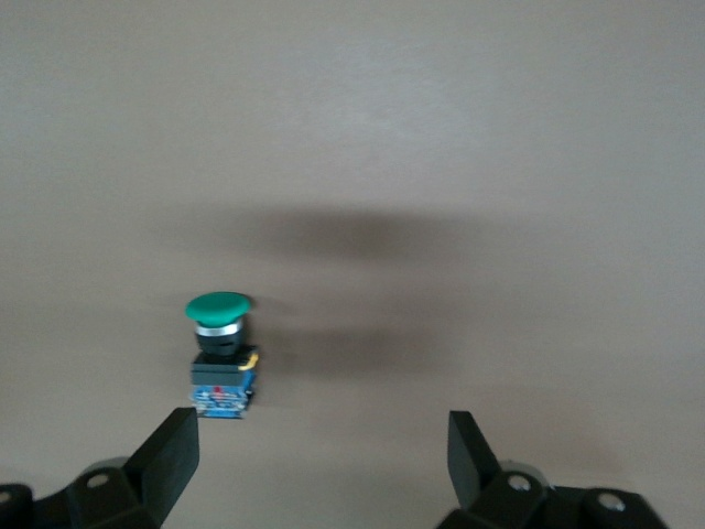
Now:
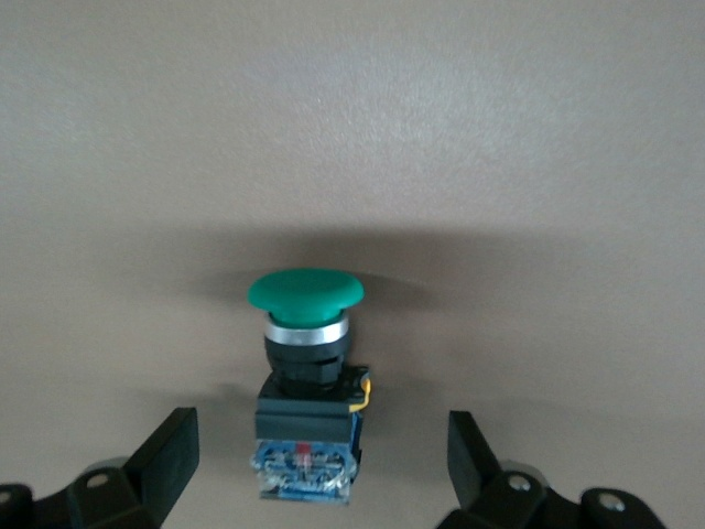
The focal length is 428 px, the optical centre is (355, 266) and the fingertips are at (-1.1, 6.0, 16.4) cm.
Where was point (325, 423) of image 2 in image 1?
[228, 376]
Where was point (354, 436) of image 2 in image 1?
[245, 383]
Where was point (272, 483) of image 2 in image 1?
[202, 408]
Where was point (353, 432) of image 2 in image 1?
[246, 380]
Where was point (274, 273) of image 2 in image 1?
[202, 296]
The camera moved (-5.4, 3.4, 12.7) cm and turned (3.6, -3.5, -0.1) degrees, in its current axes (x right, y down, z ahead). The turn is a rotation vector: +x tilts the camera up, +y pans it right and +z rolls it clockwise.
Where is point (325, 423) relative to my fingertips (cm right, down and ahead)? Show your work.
Match in image 1: (228, 376)
Lens distortion: small
Corrected for the turn = (228, 376) rotated by (-3.6, 3.5, 0.1) degrees = (254, 403)
Parallax in x = 254 - 325 = -71 px
Pixels from centre = 254 - 355 = -101 px
Depth = (focal length * move right - pixels from centre * move ahead) / parallax = (428 * (-5.4) - (-101) * 12.7) / (-71) = (-2311.2 - (-1282.7)) / (-71) = -1028.5 / (-71) = 14.5 cm
Right of the camera = (x - centre x) * depth / focal length = (325 - 355) * 14.5 / 428 = -1.0 cm
Down from the camera = (y - centre y) * depth / focal length = (423 - 266) * 14.5 / 428 = 5.3 cm
Offset = (right, down, depth) - fingertips = (-1.0, 5.3, 14.5) - (-1.1, 6.0, 16.4) = (0.1, -0.7, -1.9) cm
Between the fingers? yes
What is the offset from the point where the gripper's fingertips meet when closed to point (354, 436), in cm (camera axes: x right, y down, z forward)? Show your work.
Match in image 1: (245, 383)
Lens distortion: small
Corrected for the turn = (245, 383) rotated by (-3.6, 3.5, 0.1) degrees = (270, 410)
Parallax in x = 270 - 354 = -84 px
Pixels from centre = 270 - 355 = -85 px
Depth = (focal length * move right - pixels from centre * move ahead) / parallax = (428 * (-5.4) - (-85) * 12.7) / (-84) = (-2311.2 - (-1079.5)) / (-84) = -1231.7 / (-84) = 14.7 cm
Right of the camera = (x - centre x) * depth / focal length = (354 - 355) * 14.7 / 428 = 0.0 cm
Down from the camera = (y - centre y) * depth / focal length = (436 - 266) * 14.7 / 428 = 5.8 cm
Offset = (right, down, depth) - fingertips = (0.0, 5.8, 14.7) - (-1.1, 6.0, 16.4) = (1.1, -0.2, -1.7) cm
Between the fingers? yes
